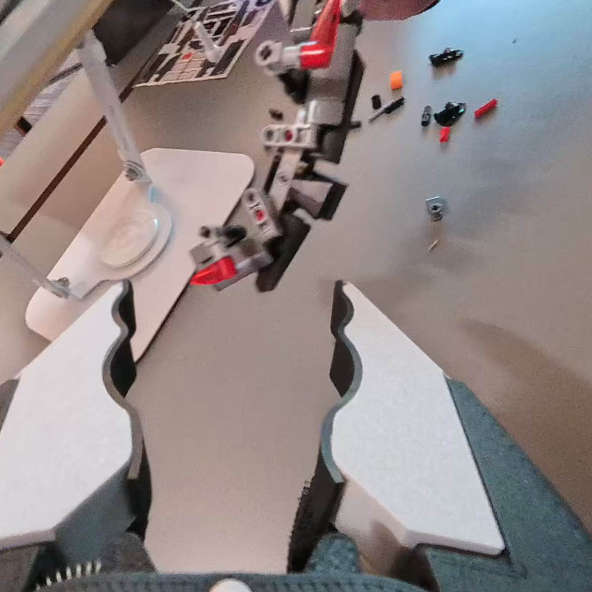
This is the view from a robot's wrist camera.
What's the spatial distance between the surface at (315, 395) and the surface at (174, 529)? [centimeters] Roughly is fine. 11 centimeters
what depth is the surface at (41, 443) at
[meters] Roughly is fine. 0.07 meters
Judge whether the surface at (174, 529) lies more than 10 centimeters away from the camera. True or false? true
